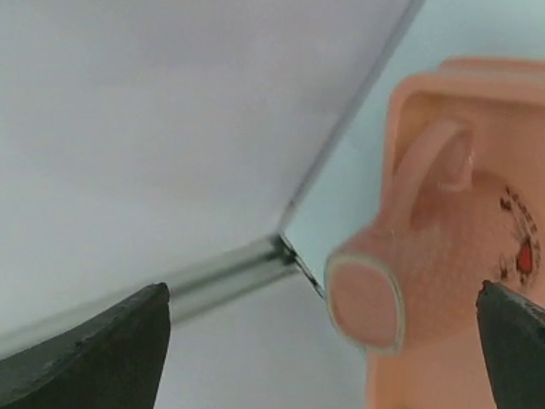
Operator: Which half of the picture would contain the peach mug handle, right or left, after a flip that keeps the left and right edges where they are?
Robot: Right
Operator: From the camera's view, which way would the terracotta mug have to be slid to move it toward the gripper, left or right?
Robot: Left
Operator: Ignoring the half of the frame that the peach mug handle is missing from, which half remains to look at, right or left?
Robot: Right
